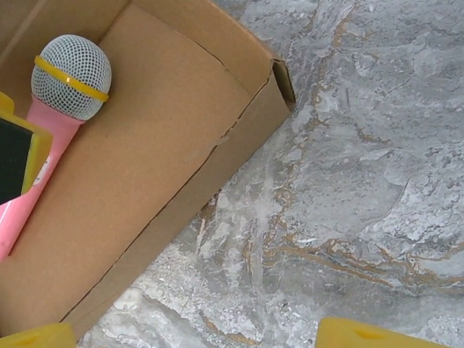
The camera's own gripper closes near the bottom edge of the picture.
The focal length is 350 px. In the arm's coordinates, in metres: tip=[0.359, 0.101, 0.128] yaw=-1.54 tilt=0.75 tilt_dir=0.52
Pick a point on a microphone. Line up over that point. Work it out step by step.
Microphone: at (71, 76)
Where the gripper would land: (274, 303)
Error right in the image ≈ -0.108 m
Error up in the image ≈ 0.142 m
Image right, in the arm's axes = (cos(yaw), sin(yaw)) = (cos(-1.54), sin(-1.54)) = (0.031, -1.000)
Image up, in the arm's axes = (-sin(yaw), cos(yaw)) = (1.000, 0.031)
Move = error right × image right + error up × image up = -0.108 × (0.031, -1.000) + 0.142 × (1.000, 0.031) = (0.139, 0.112) m
Target = tip + move = (0.359, 0.101) + (0.139, 0.112) = (0.498, 0.213) m
Length of the move = √(0.139² + 0.112²) = 0.179 m
Lined up already (within 0.02 m)? 0.179 ≥ 0.02, so no
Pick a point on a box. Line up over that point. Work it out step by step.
Box: at (201, 93)
Where the gripper would land: (274, 303)
Error right in the image ≈ -0.038 m
Error up in the image ≈ 0.137 m
Image right, in the arm's axes = (cos(yaw), sin(yaw)) = (cos(-1.54), sin(-1.54)) = (0.031, -1.000)
Image up, in the arm's axes = (-sin(yaw), cos(yaw)) = (1.000, 0.031)
Move = error right × image right + error up × image up = -0.038 × (0.031, -1.000) + 0.137 × (1.000, 0.031) = (0.136, 0.042) m
Target = tip + move = (0.359, 0.101) + (0.136, 0.042) = (0.495, 0.143) m
Length of the move = √(0.136² + 0.042²) = 0.142 m
Lined up already (within 0.02 m)? 0.142 ≥ 0.02, so no
